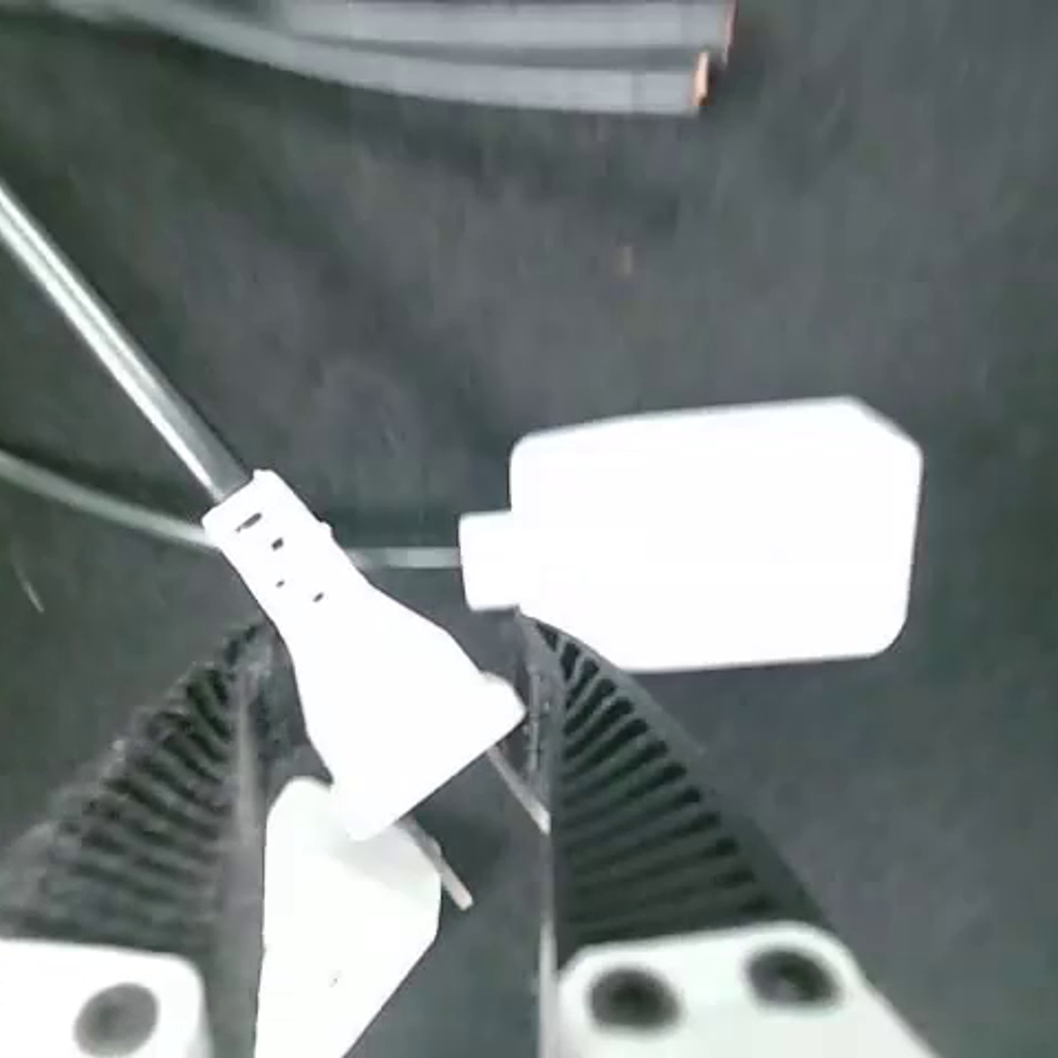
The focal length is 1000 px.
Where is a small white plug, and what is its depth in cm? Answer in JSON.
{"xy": [404, 710], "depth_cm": 12.1}
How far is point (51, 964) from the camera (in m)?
0.074
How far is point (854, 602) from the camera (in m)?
0.127
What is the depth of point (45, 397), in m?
0.143
